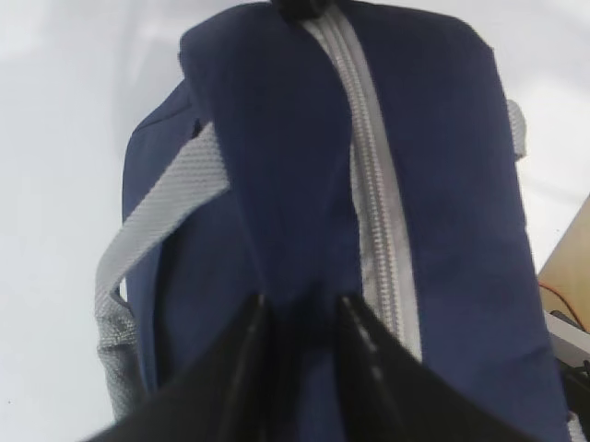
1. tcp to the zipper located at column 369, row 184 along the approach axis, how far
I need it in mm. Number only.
15
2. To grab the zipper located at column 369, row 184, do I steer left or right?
right
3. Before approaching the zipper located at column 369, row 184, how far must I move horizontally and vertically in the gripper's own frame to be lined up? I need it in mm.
18 right and 34 up
